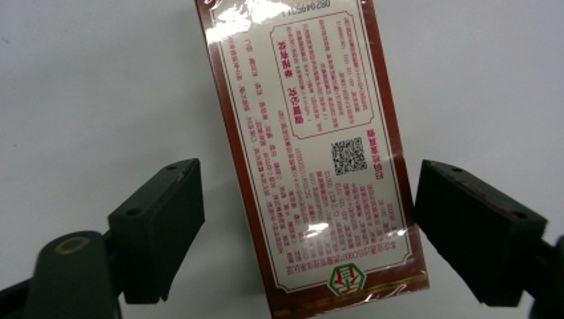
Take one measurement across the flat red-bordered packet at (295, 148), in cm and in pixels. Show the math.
Physical span ≈ 6.0 cm
Edges: (234, 163), (397, 124)
Span in the image = √((397 - 234)² + (163 - 124)²) = 168 px
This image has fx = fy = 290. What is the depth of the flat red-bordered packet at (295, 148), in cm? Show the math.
Distance = focal length · physical span / span in the image = 290 · 6.0 / 168 = 10.4 cm
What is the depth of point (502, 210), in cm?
6.3
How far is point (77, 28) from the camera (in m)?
0.122
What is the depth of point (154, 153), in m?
0.126
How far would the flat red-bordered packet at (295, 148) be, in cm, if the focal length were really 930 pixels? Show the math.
Distance = focal length · physical span / span in the image = 930 · 6.0 / 168 = 33.2 cm
